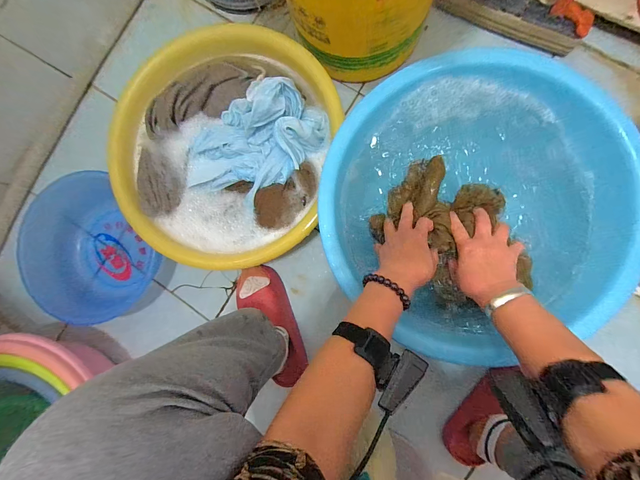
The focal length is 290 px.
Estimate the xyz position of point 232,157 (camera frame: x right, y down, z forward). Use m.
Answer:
(-0.155, -0.145, 0.516)

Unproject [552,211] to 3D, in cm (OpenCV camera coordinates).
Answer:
(36.1, -4.4, 45.4)

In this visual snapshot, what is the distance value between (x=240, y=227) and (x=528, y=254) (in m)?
0.48

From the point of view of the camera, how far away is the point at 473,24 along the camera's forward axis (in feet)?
1.95

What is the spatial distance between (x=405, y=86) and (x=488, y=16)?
0.31 m

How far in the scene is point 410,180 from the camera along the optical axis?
1.623ft

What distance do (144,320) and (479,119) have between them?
2.504 ft

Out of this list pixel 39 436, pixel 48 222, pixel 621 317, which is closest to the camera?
pixel 39 436

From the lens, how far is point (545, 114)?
17.97 inches

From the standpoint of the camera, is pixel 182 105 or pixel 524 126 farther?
pixel 182 105

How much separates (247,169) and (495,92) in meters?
0.41

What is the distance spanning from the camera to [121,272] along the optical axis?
26.47 inches

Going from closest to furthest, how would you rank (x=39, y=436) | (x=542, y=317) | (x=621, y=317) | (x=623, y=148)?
(x=39, y=436) → (x=542, y=317) → (x=623, y=148) → (x=621, y=317)

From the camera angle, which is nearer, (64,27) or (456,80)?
(456,80)

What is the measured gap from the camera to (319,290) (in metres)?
0.62

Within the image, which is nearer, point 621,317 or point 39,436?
point 39,436

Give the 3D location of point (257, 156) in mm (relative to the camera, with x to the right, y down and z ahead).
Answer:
(-109, -146, 512)

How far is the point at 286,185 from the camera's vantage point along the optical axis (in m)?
0.51

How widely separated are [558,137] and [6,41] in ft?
3.40

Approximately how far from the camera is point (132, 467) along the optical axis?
0.577ft

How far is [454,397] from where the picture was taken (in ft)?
1.93

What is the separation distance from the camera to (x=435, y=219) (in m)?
0.48

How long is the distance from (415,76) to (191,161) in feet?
1.33
